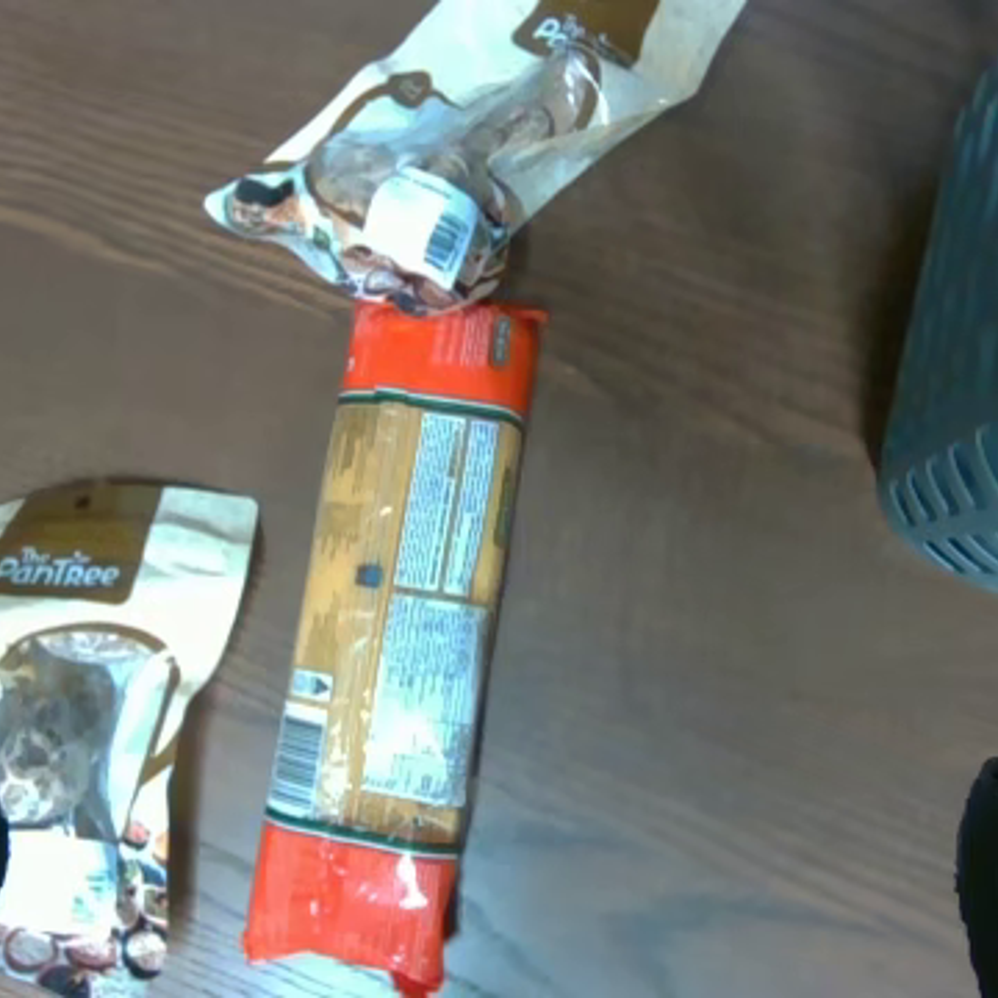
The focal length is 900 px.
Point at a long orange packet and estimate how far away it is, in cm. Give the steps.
Pixel: (370, 794)
Endpoints: (301, 625), (487, 653)
Size in pixels = √((487 − 301)² + (653 − 625)²) = 188 px
True size ≈ 8.0 cm
Depth = focal length × true size / size in pixels = 900 × 8.0 / 188 = 38.3 cm
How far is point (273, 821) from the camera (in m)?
0.372
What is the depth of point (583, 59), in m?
0.397
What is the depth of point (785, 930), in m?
0.371
